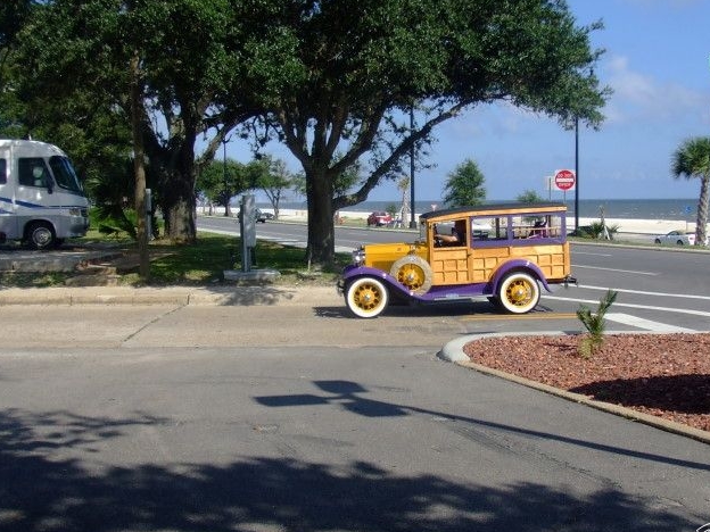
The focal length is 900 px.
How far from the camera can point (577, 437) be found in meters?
6.90

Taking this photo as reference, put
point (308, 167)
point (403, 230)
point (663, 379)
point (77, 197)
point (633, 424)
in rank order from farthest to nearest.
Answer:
point (403, 230), point (77, 197), point (308, 167), point (663, 379), point (633, 424)

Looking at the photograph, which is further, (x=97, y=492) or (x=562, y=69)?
(x=562, y=69)

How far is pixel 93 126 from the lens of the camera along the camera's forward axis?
34572mm

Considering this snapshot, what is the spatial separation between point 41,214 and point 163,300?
30.6 ft

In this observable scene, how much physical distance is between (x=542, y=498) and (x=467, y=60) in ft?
43.4

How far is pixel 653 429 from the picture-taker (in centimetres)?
709

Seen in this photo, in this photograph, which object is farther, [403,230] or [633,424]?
[403,230]

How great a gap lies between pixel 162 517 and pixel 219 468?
1010 mm

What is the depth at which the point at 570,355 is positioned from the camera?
33.8 feet

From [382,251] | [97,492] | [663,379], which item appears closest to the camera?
[97,492]

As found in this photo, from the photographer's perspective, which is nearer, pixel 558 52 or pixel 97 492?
pixel 97 492

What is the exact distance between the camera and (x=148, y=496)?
18.1 ft

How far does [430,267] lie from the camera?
1491cm

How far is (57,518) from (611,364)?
635 centimetres

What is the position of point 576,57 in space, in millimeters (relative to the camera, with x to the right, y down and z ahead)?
(4189, -3951, 17212)

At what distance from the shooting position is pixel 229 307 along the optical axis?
16.7 meters

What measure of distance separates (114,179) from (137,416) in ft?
88.8

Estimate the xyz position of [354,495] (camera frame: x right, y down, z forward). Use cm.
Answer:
(0, 141, 551)

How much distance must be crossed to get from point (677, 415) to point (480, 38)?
11.0m

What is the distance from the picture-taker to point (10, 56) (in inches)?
886

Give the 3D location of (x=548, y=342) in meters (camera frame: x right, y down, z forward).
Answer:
(2.44, 0.97, 11.38)

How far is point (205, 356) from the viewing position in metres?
11.4
